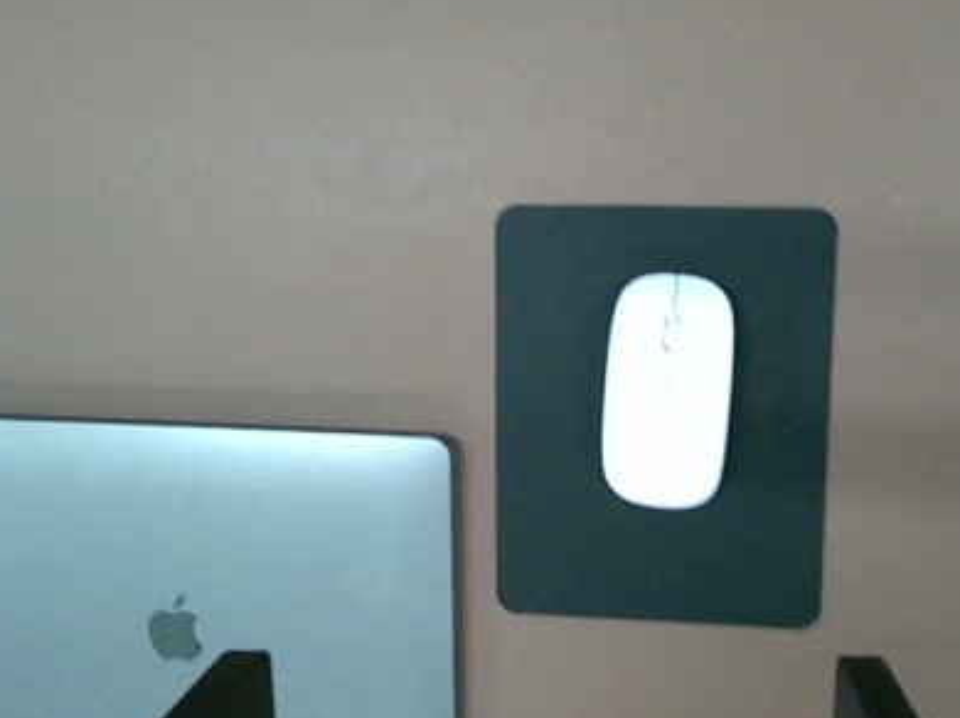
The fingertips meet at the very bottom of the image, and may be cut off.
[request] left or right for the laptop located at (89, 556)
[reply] Going by the photo, left.
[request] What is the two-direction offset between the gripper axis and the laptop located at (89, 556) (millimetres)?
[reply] The gripper should go 267mm left and 79mm down.
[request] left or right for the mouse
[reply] Going by the photo, right.
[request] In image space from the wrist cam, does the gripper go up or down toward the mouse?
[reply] Move up in the image.
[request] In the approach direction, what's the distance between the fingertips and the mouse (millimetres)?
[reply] Approximately 289mm.
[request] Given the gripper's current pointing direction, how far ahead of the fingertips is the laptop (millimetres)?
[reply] 331mm forward.
